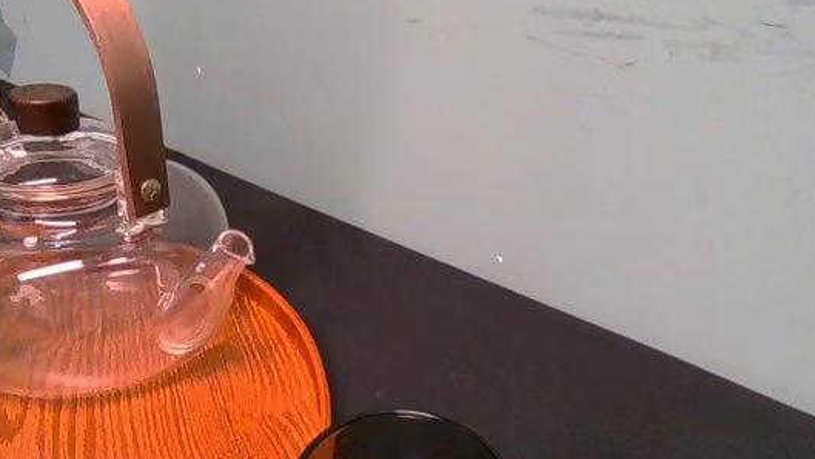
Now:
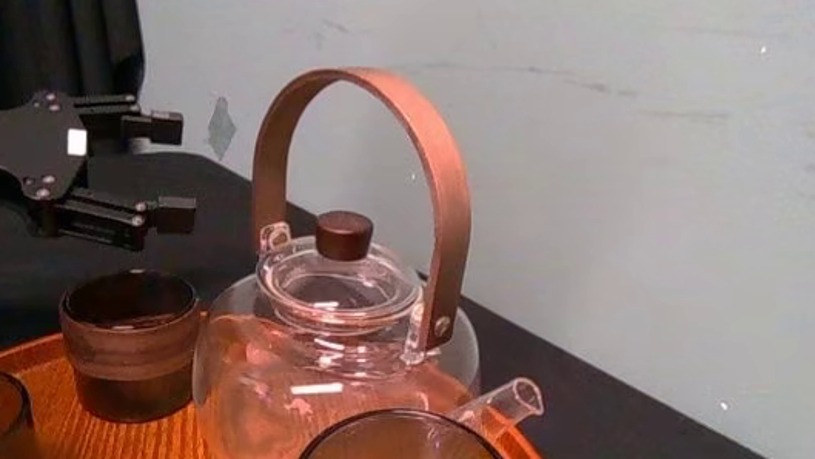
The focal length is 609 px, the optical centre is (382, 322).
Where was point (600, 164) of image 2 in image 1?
[361, 30]
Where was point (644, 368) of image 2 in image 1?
[430, 235]
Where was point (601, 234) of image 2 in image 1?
[374, 105]
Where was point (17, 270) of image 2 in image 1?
out of view
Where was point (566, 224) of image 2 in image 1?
[342, 98]
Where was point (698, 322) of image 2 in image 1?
[466, 181]
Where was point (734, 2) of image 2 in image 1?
out of view
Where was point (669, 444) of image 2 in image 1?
[445, 299]
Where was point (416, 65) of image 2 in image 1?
out of view
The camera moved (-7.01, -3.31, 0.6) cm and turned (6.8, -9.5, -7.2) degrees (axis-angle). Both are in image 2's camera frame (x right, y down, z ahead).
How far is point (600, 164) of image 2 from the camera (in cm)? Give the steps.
In image 1: (361, 30)
Lens distortion: small
With the camera's turn undone = (361, 30) rotated by (-6.8, 9.5, 7.2) degrees = (492, 117)
Disparity in x = 492 - 600 = -108 px
Pixels from centre = 492 - 382 = 110 px
Depth = (focal length × move right - pixels from centre × move ahead) / disparity = (609 × (-7.01) - 110 × 0.6) / (-108) = (-4269.09 - 66) / (-108) = -4335.09 / (-108) = 40.1 cm
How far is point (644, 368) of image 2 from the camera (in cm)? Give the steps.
In image 1: (430, 235)
Lens distortion: small
With the camera's turn undone = (430, 235) rotated by (-6.8, 9.5, 7.2) degrees = (539, 320)
Disparity in x = 539 - 644 = -105 px
Pixels from centre = 539 - 382 = 157 px
Depth = (focal length × move right - pixels from centre × move ahead) / disparity = (609 × (-7.01) - 157 × 0.6) / (-105) = (-4269.09 - 94.2) / (-105) = -4363.29 / (-105) = 41.6 cm
